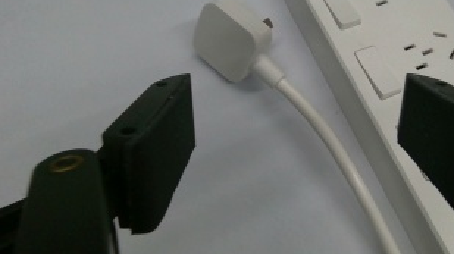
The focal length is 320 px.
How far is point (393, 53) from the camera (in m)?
0.17
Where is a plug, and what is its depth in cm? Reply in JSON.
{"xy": [231, 34], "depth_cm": 15.8}
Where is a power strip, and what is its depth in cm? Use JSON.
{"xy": [382, 30], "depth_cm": 17.9}
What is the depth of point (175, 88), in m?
0.09
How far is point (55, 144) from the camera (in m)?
0.16
